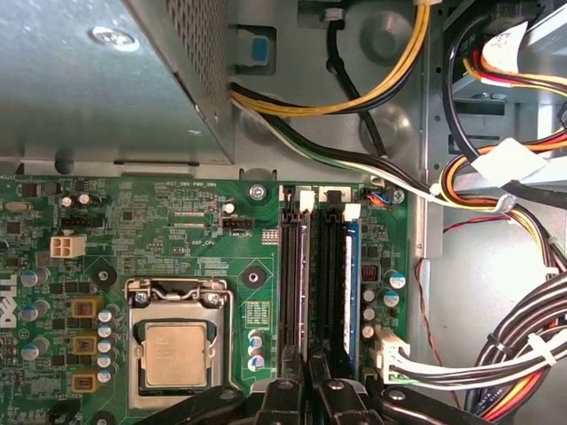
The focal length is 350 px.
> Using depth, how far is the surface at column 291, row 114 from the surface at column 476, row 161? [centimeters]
7.6 cm
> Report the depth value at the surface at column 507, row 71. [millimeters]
128 mm
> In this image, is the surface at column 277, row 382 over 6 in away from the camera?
no
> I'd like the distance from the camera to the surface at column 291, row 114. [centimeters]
15.5 cm
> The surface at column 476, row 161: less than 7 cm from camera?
no
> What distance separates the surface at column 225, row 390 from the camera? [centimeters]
9.9 cm
